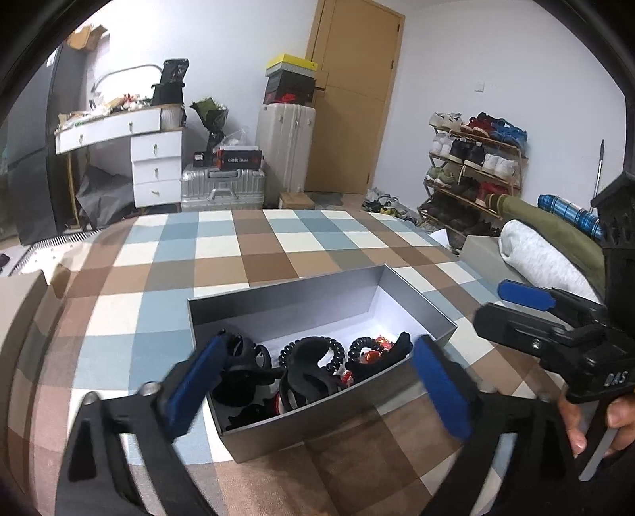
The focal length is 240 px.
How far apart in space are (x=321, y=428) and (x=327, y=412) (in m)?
0.030

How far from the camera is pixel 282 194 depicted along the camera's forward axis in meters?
1.439

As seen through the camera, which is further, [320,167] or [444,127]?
[320,167]

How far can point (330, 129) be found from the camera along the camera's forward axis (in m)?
1.865

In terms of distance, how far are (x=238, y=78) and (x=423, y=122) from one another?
4.930 feet

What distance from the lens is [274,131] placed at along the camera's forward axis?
4.201ft

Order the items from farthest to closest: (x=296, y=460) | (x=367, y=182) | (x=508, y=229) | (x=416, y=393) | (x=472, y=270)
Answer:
(x=367, y=182), (x=472, y=270), (x=508, y=229), (x=416, y=393), (x=296, y=460)

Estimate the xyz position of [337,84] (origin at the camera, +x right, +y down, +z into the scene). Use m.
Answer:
(0.164, -1.585, 1.629)

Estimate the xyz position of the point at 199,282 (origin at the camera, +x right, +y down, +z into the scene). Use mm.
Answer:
(-136, 12, 258)

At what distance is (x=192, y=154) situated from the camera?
4.748 feet

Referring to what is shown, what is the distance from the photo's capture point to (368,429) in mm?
150

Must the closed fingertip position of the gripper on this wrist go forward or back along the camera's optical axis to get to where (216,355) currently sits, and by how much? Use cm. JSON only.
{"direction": "back", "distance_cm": 3.6}

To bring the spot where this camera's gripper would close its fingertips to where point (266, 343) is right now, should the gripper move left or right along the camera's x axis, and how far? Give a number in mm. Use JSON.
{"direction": "left", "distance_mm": 44}

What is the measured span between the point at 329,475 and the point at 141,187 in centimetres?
164.6

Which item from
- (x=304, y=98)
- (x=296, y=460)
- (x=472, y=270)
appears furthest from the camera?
(x=304, y=98)

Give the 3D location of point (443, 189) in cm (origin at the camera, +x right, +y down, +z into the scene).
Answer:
(80.8, -52.2, 136.1)

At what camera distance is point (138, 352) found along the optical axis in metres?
0.162

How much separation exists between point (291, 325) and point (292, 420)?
0.360 feet

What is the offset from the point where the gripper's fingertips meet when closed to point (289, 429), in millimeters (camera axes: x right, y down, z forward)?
(-15, 49, -20)

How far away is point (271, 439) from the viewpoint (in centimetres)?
10.9

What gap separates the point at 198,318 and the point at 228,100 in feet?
6.112

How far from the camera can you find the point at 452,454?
5.09 inches

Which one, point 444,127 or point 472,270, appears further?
point 444,127

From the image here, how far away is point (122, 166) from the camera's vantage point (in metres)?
1.293

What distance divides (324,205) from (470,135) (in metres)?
1.207

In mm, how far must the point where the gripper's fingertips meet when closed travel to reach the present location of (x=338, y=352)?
66
